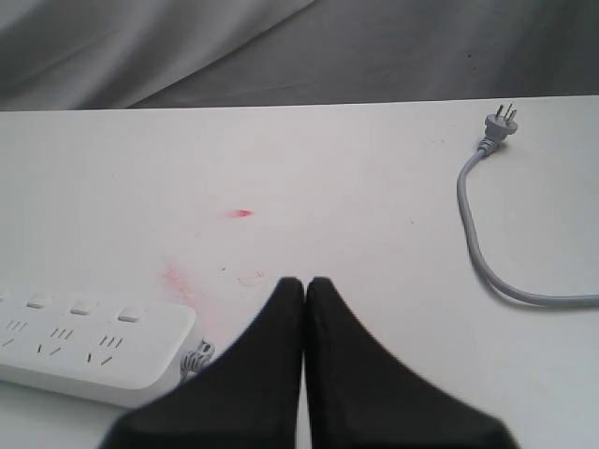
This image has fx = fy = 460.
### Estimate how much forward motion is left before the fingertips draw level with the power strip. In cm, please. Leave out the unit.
15.8

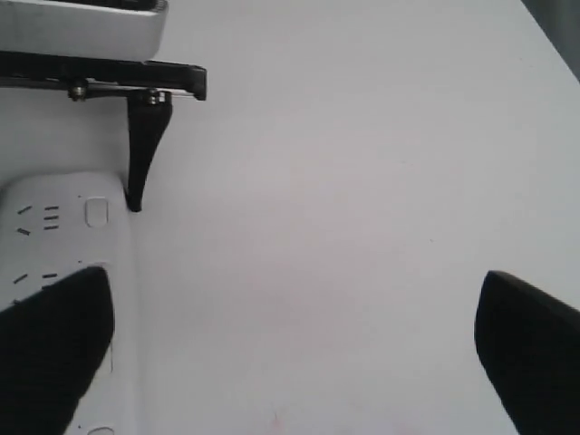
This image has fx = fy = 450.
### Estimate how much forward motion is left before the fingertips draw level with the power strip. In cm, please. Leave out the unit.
14.5

